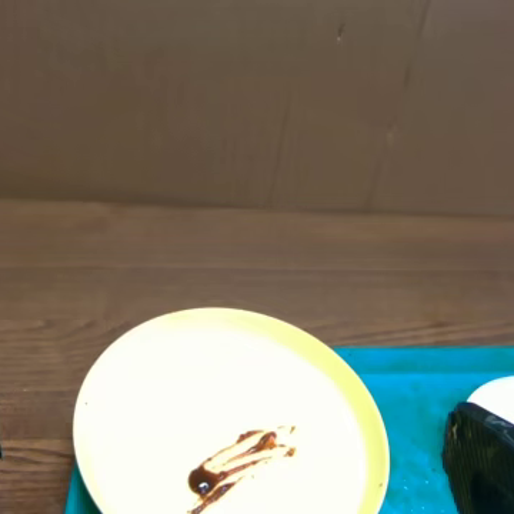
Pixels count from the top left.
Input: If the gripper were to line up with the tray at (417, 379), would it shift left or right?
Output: right
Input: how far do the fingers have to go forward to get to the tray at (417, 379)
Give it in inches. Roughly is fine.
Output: 8
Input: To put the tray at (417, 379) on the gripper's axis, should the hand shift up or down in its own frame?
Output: down
